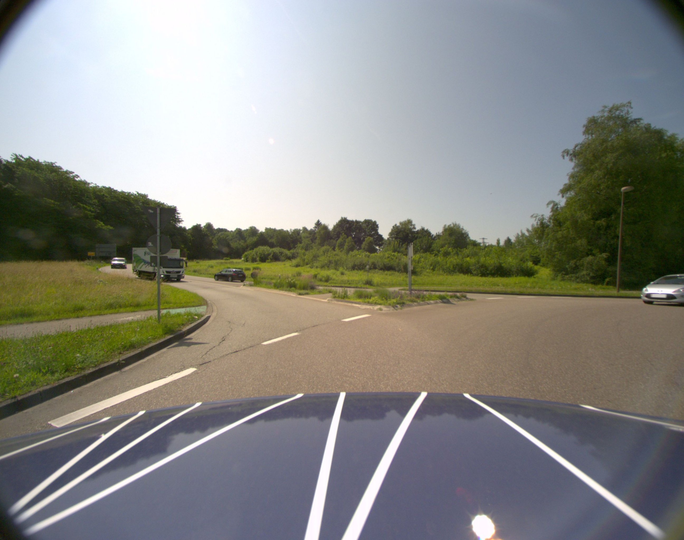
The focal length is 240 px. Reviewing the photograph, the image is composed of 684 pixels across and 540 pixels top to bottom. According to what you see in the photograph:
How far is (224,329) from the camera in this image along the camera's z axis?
726 centimetres

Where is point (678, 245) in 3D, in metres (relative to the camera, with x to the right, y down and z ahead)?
(38.70, -3.11, 27.74)

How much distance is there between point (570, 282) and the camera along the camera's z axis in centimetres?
2582

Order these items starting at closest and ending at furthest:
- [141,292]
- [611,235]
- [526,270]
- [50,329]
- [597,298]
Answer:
1. [50,329]
2. [141,292]
3. [597,298]
4. [611,235]
5. [526,270]

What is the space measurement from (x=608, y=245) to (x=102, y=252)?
285ft

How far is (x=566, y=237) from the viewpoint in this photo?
27.4 m

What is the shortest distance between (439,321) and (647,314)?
758cm

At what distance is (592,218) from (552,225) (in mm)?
3839

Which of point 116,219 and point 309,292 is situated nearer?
point 309,292

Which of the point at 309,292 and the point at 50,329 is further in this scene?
the point at 309,292

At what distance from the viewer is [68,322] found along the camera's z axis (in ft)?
27.5

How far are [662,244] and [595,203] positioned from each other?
9.77m

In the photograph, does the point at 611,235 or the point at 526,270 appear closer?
the point at 611,235

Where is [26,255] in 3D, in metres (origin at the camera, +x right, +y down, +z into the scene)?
(-63.00, -3.48, 47.76)

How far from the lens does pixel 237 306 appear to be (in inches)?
460

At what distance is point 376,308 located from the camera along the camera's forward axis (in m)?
10.1

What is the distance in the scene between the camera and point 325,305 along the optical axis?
11747mm

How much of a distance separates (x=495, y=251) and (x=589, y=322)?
41404mm

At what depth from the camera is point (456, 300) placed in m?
12.8

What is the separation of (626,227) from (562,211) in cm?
656

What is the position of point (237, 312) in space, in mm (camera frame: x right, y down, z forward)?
(-4480, 1685, 10196)

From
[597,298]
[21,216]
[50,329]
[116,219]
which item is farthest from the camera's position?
[116,219]

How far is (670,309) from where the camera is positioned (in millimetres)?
10019
